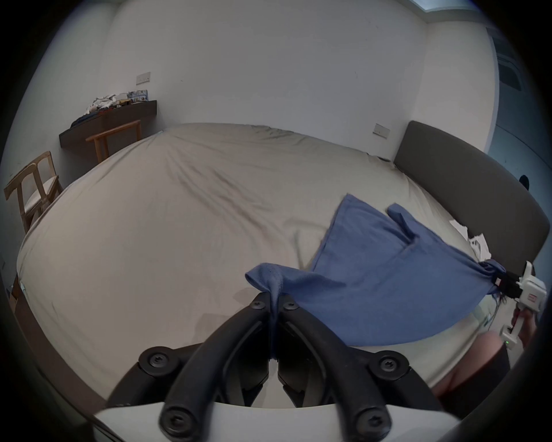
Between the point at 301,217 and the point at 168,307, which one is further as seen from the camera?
the point at 301,217

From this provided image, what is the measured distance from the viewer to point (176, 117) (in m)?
1.032

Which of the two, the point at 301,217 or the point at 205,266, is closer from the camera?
the point at 205,266

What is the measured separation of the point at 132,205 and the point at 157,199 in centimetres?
6.0

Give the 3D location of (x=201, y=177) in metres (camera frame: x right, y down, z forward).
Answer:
(-0.170, -0.100, 0.336)

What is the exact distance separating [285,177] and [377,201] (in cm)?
25.0

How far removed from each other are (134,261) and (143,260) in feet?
0.056

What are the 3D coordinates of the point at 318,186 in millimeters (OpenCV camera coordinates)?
(99, -85, 375)

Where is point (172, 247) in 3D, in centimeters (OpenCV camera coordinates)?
(-14.8, 3.7, 20.2)

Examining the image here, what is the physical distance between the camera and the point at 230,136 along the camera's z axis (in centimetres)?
59.9

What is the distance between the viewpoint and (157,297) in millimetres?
150

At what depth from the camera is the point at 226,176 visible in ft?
1.154

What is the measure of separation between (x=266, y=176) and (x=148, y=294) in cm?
32.4

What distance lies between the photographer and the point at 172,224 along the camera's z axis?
0.230 m

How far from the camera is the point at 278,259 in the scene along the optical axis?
21.6cm

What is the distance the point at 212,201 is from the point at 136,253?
0.160 metres

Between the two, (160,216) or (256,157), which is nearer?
(160,216)

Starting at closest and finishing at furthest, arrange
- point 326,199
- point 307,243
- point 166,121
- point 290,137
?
point 307,243, point 326,199, point 290,137, point 166,121

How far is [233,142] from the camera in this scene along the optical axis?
1.770ft

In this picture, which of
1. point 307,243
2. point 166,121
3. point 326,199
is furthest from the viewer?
point 166,121

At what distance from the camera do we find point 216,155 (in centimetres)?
43.5

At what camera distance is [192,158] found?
16.10 inches

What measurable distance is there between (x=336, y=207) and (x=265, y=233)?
169 mm
